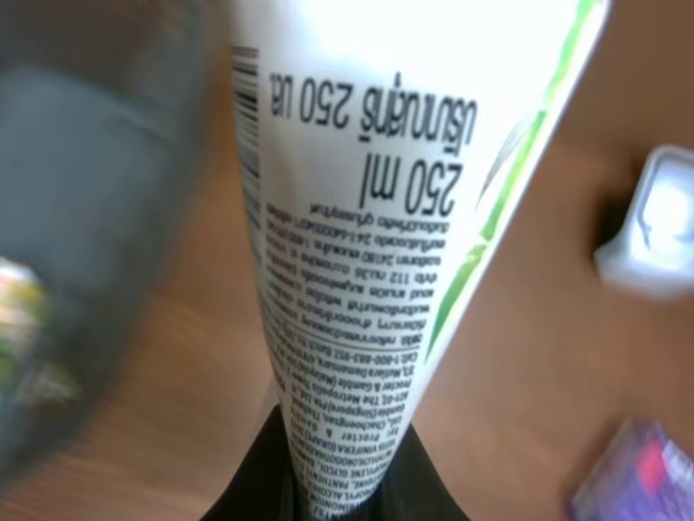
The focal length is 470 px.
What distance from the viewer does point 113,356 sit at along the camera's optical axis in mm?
458

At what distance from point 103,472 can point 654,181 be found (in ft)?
2.10

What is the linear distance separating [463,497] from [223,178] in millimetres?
426

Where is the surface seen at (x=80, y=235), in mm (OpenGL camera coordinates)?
(-268, 25, -458)

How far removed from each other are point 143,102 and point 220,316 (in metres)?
0.25

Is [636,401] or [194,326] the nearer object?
[194,326]

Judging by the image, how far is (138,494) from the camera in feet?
1.42

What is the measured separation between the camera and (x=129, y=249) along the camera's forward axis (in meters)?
0.46

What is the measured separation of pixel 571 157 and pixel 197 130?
471mm

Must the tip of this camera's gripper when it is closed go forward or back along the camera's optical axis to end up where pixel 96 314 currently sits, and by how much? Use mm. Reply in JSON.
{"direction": "forward", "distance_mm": 347}

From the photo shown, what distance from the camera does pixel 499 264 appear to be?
558mm

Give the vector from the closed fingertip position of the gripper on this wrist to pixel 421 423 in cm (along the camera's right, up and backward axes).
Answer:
(8.3, -13.6, -39.9)

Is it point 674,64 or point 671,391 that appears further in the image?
point 671,391

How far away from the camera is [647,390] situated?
0.55 metres

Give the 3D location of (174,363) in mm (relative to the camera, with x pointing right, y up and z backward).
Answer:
(-176, -105, -468)

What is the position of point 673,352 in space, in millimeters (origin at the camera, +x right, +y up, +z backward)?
(382, -108, -565)

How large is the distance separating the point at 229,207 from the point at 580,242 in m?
0.42

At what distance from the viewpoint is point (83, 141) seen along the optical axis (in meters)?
0.48

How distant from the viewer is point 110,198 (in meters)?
0.47

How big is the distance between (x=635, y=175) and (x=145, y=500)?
26.97 inches

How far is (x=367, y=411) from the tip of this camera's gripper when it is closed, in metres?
0.04

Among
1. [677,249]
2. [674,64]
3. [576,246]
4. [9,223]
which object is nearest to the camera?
[9,223]

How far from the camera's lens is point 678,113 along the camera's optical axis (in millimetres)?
535

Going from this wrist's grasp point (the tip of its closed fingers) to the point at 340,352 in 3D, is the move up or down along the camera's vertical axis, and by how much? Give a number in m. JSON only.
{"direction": "up", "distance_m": 0.022}

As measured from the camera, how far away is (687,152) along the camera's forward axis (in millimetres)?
576

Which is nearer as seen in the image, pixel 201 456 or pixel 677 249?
pixel 201 456

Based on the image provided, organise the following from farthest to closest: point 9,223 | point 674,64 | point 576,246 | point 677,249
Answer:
1. point 576,246
2. point 677,249
3. point 674,64
4. point 9,223
